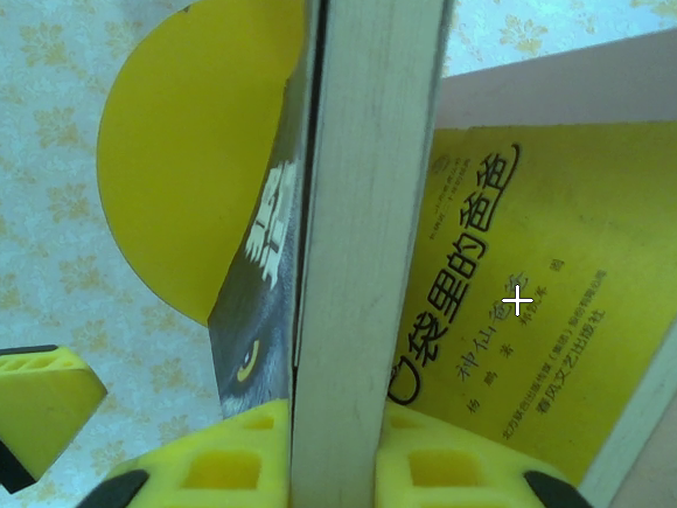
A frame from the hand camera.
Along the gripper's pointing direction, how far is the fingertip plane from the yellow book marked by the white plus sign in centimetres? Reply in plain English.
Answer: Roughly 3.7cm.
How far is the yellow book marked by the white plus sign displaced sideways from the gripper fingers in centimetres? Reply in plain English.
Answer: For the yellow book marked by the white plus sign: 5.0cm to the right.
